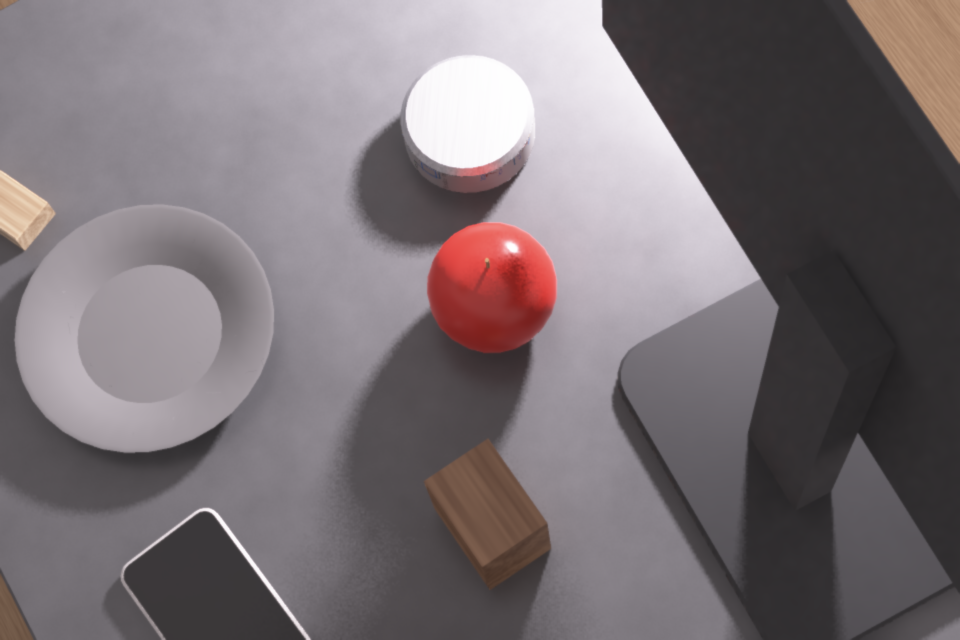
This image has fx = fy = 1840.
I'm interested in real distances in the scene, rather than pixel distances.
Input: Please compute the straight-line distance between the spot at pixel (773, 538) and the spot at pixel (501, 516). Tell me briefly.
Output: Approximately 16.8 centimetres.
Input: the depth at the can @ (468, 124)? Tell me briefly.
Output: I'd say 116.7 centimetres.
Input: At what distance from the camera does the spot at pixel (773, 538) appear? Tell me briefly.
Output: Around 109.1 centimetres.
